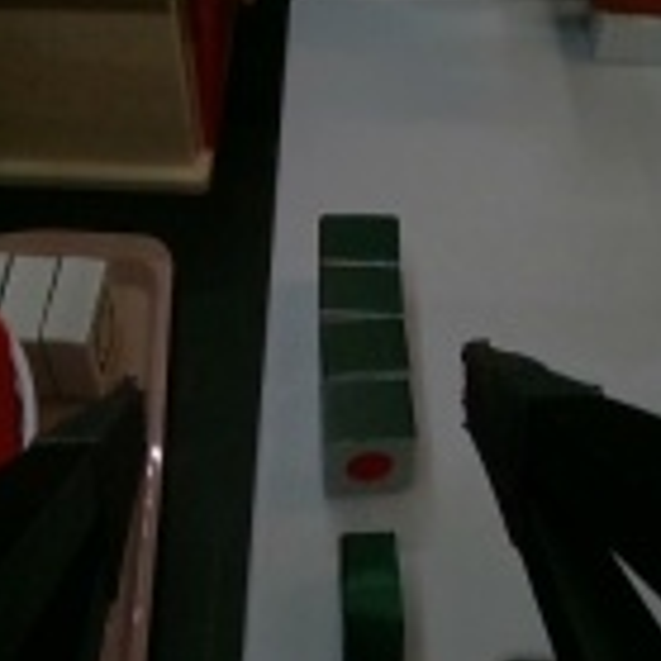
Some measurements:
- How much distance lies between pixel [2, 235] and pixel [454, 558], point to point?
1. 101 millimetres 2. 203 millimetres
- 2
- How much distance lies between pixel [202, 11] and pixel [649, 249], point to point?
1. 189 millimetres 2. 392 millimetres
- 1
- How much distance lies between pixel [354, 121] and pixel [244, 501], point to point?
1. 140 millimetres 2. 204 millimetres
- 1
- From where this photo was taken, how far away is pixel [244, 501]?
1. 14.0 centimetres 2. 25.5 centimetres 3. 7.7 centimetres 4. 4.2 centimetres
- 2
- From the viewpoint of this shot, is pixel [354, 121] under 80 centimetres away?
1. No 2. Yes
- 2
